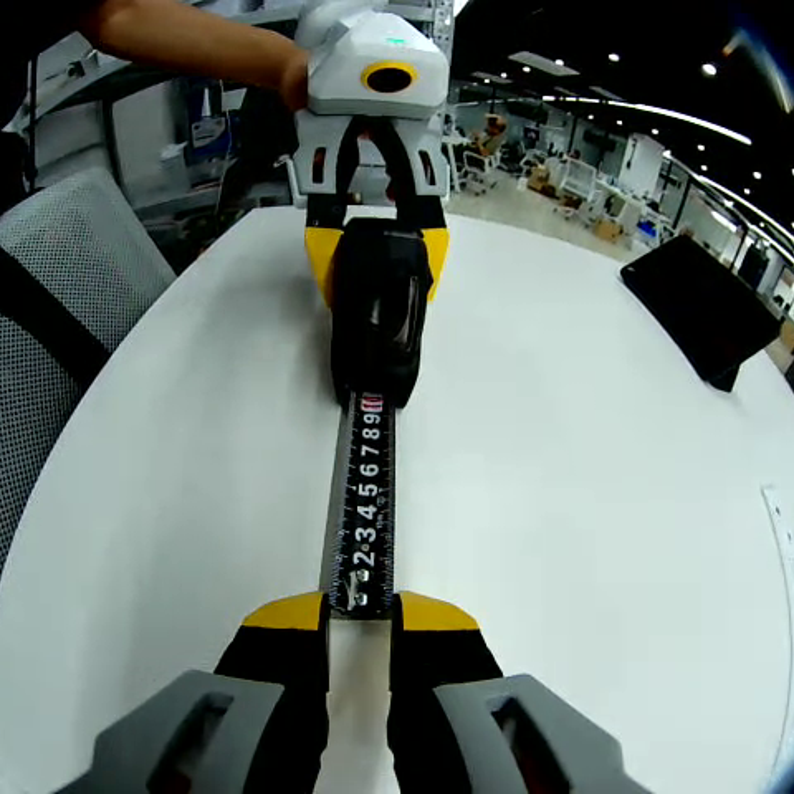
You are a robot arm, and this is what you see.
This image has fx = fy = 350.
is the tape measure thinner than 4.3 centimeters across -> yes
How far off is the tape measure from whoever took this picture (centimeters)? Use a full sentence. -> The tape measure is at a depth of 12 centimeters.
